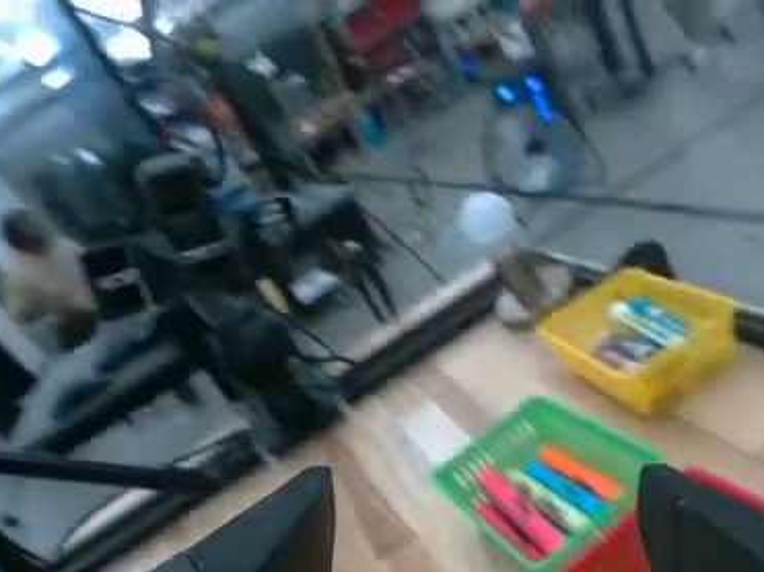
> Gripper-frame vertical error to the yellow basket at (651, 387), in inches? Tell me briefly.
It's 5.4 in down.
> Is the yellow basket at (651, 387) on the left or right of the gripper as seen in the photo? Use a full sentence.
The side of the gripper that the yellow basket at (651, 387) is on is the right.
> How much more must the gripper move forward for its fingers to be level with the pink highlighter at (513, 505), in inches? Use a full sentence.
The forward offset of the pink highlighter at (513, 505) from the gripper's fingertips along the gripper's pointing direction is 12.7 in.
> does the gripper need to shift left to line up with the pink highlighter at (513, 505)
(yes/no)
no
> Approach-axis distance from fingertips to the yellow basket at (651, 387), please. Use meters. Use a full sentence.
In the gripper's forward direction, the gap from the tips to the yellow basket at (651, 387) measures 0.388 m.
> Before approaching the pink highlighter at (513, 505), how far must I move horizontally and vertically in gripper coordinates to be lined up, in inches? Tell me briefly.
It's 2.1 in right and 8.0 in down.
